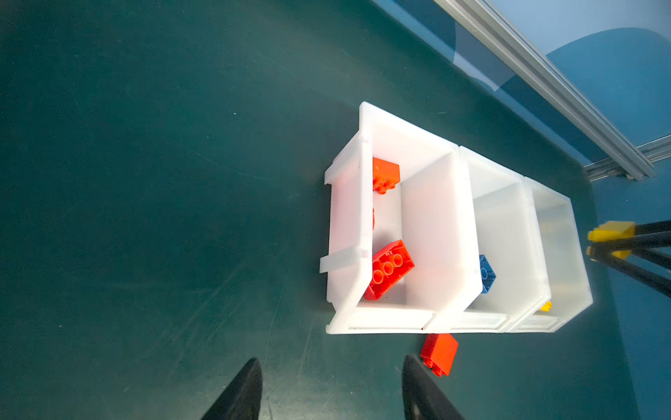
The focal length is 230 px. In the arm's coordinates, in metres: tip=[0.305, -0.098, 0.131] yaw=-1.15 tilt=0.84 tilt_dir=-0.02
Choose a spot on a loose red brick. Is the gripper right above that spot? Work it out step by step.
Loose red brick: at (439, 352)
Going straight down, the gripper lands at: (267, 328)
Error right in the picture ≈ 0.184 m
Error up in the picture ≈ -0.032 m
Picture right, in the arm's axes = (cos(yaw), sin(yaw)) = (cos(-1.15), sin(-1.15)) = (0.408, -0.913)
Picture up, in the arm's axes = (-sin(yaw), cos(yaw)) = (0.913, 0.408)
Move = error right × picture right + error up × picture up = 0.184 × (0.408, -0.913) + (-0.032) × (0.913, 0.408) = (0.046, -0.181) m
New position = tip + move = (0.305, -0.098) + (0.046, -0.181) = (0.351, -0.279) m
Length of the move = √(0.046² + (-0.181)²) = 0.187 m
Lined up (within 0.02 m)? 0.187 ≥ 0.02, so no
